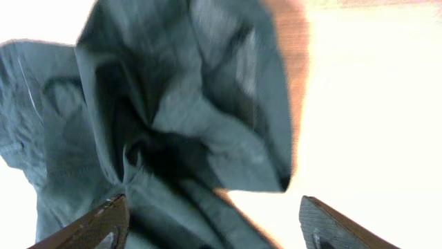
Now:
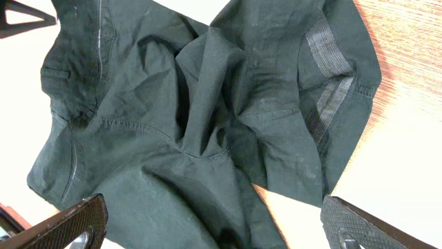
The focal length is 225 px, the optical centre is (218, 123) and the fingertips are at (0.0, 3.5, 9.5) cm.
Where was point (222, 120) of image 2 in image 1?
[130, 136]
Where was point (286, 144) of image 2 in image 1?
[219, 134]
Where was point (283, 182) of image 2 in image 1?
[233, 177]
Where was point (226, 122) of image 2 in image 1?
[141, 136]
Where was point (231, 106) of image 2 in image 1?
[141, 117]
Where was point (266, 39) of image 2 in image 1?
[149, 32]
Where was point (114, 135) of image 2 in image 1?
[73, 186]
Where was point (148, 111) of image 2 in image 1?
[86, 151]
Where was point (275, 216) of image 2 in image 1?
[249, 215]
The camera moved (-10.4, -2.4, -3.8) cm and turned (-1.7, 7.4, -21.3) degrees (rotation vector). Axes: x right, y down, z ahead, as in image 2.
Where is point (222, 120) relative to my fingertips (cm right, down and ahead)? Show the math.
Match in image 1: (130, 136)
Lens distortion: small
Without the rotation = (130, 136) rotated by (1.7, -7.4, 21.3) degrees = (98, 90)
Disparity in x = 98 − 222 = -124 px
Pixels from centre = 98 − 218 = -120 px
Depth = (focal length × move right − pixels from centre × move ahead) ÷ disparity = (225 × (-10.4) − (-120) × (-3.8)) ÷ (-124) = (-2340 − 456) ÷ (-124) = -2796 ÷ (-124) = 22.5 cm
Right of the camera = (x − centre x) × depth ÷ focal length = (222 − 218) × 22.5 ÷ 225 = 0.4 cm
Down from the camera = (y − centre y) × depth ÷ focal length = (120 − 123) × 22.5 ÷ 225 = -0.3 cm
Offset = (right, down, depth) − fingertips = (0.4, -0.3, 22.5) − (0.0, 3.5, 9.5) = (0.4, -3.8, 13.0) cm
Between the fingers? no
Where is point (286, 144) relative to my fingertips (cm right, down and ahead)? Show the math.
Match in image 1: (219, 134)
Lens distortion: small
Without the rotation = (219, 134) rotated by (1.7, -7.4, 21.3) degrees = (188, 122)
Disparity in x = 188 − 286 = -98 px
Pixels from centre = 188 − 218 = -30 px
Depth = (focal length × move right − pixels from centre × move ahead) ÷ disparity = (225 × (-10.4) − (-30) × (-3.8)) ÷ (-98) = (-2340 − 114) ÷ (-98) = -2454 ÷ (-98) = 25.0 cm
Right of the camera = (x − centre x) × depth ÷ focal length = (286 − 218) × 25.0 ÷ 225 = 7.6 cm
Down from the camera = (y − centre y) × depth ÷ focal length = (144 − 123) × 25.0 ÷ 225 = 2.3 cm
Offset = (right, down, depth) − fingertips = (7.6, 2.3, 25.0) − (0.0, 3.5, 9.5) = (7.6, -1.2, 15.5) cm
Between the fingers? no
